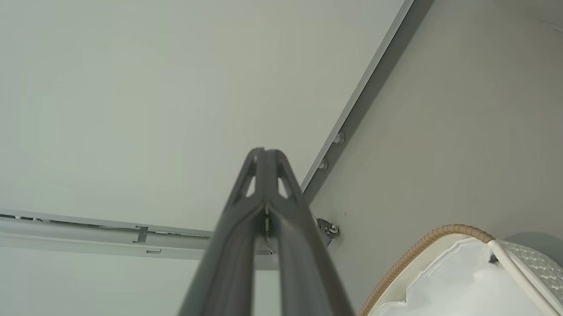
Which lies at a shorter distance from the camera: pixel column 404, row 112 or the basket seen at column 551, row 291? Reply in plain English. -> Pretty sure it's the basket seen at column 551, row 291.
how far away is pixel column 10, row 45 from the camera in this shot
Reply in plain English. -> It's about 498 mm away.
What's the distance to pixel column 178, row 8 from the camera position? Reply in plain English. -> Roughly 537 mm from the viewpoint.
closer one? pixel column 156, row 217 / pixel column 107, row 151
Reply in plain English. -> Should be pixel column 107, row 151.
How far does pixel column 222, row 149 lie from the point of view of this shot? Reply in plain English. -> Close to 765 mm.
What depth would a depth sensor at the camera report for pixel column 371, row 46? Reply in plain English. -> Roughly 670 mm from the viewpoint.
I'm wondering how far the basket seen at column 551, row 291 is from pixel column 371, row 46. Reply in plain English. -> I'd say 521 mm.
Any idea how far pixel column 222, row 149 is from pixel column 178, row 8? Reply in plain English. -> I'd say 347 mm.
